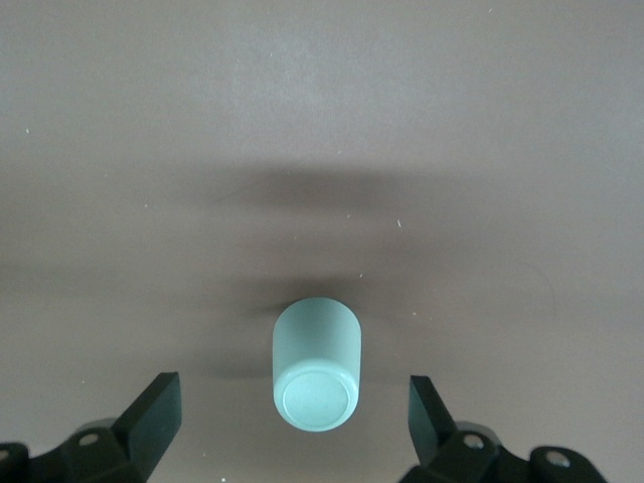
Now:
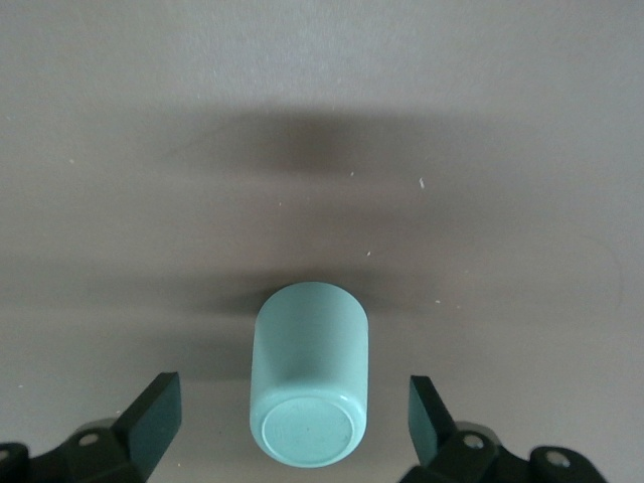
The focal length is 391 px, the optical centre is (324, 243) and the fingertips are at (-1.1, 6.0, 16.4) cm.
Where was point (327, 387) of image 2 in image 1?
[329, 365]
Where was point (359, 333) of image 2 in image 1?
[354, 334]
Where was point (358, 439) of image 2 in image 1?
[353, 407]
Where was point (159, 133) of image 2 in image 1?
[210, 186]
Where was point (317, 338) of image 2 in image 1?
[322, 334]
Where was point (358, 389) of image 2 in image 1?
[352, 370]
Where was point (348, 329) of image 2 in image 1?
[345, 329]
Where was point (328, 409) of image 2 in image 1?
[331, 381]
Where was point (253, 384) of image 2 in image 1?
[274, 369]
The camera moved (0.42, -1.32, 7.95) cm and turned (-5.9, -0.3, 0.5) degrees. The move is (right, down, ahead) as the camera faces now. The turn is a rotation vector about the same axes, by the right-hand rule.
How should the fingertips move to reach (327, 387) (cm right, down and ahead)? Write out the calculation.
Same point in image 1: (329, 365)
Lens distortion: small
With the camera's turn undone = (329, 365) rotated by (5.9, 0.3, -0.5) degrees = (332, 322)
Disparity in y = 322 - 387 = -65 px
Pixels from centre = 322 - 243 = 79 px
Depth = (focal length × move down - pixels from centre × move ahead) / disparity = (391 × (-1.32) - 79 × 7.95) / (-65) = (-516.12 - 628.05) / (-65) = -1144.17 / (-65) = 17.6 cm
Right of the camera = (x - centre x) × depth / focal length = (327 - 324) × 17.6 / 391 = 0.1 cm
Down from the camera = (y - centre y) × depth / focal length = (387 - 243) × 17.6 / 391 = 6.5 cm
Offset = (right, down, depth) - fingertips = (0.1, 6.5, 17.6) - (-1.1, 6.0, 16.4) = (1.2, 0.5, 1.2) cm
Between the fingers? maybe
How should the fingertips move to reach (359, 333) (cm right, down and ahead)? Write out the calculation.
Same point in image 1: (354, 334)
Lens distortion: small
With the camera's turn undone = (354, 334) rotated by (5.9, 0.3, -0.5) degrees = (356, 292)
Disparity in y = 292 - 333 = -41 px
Pixels from centre = 292 - 243 = 49 px
Depth = (focal length × move down - pixels from centre × move ahead) / disparity = (391 × (-1.32) - 49 × 7.95) / (-41) = (-516.12 - 389.55) / (-41) = -905.67 / (-41) = 22.1 cm
Right of the camera = (x - centre x) × depth / focal length = (359 - 324) × 22.1 / 391 = 2.0 cm
Down from the camera = (y - centre y) × depth / focal length = (333 - 243) × 22.1 / 391 = 5.1 cm
Offset = (right, down, depth) - fingertips = (2.0, 5.1, 22.1) - (-1.1, 6.0, 16.4) = (3.1, -0.9, 5.7) cm
Between the fingers? no
